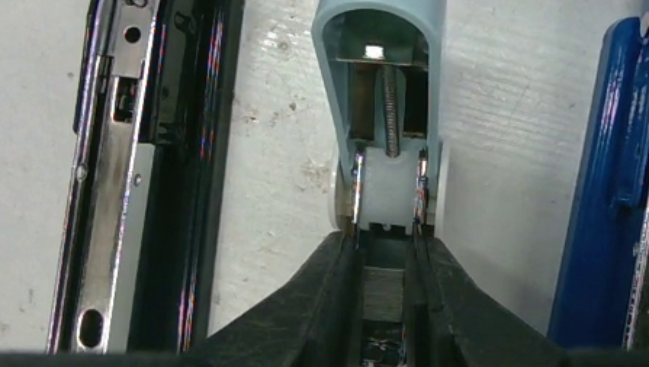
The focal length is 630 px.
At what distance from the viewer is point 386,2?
96mm

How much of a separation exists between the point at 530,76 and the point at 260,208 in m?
0.081

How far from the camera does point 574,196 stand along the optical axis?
6.24 inches

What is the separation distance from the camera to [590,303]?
0.147 m

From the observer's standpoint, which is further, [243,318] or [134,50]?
[134,50]

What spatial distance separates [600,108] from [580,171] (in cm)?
1.7

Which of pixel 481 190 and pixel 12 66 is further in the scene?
pixel 12 66

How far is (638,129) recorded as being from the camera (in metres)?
0.135

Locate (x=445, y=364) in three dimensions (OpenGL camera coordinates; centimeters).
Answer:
(1.7, -2.5, -8.8)

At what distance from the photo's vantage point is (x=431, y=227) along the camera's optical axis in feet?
0.480

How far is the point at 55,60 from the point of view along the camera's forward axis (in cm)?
19.0

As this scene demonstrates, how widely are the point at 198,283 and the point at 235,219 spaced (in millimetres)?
20

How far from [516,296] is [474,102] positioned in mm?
53

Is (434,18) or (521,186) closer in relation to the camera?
(434,18)

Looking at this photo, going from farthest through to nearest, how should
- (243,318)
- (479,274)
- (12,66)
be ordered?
(12,66)
(479,274)
(243,318)

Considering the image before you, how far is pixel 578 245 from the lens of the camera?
0.497 ft

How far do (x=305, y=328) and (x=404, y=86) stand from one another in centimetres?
5.2

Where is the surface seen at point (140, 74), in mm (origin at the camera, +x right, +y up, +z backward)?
(-43, 26, -155)

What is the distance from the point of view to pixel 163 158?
0.162 m

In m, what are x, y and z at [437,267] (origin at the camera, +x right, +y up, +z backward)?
(0.022, -0.016, -0.119)

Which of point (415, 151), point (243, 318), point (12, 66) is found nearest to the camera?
point (243, 318)

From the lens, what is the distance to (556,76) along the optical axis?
159mm

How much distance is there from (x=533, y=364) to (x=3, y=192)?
6.67 inches
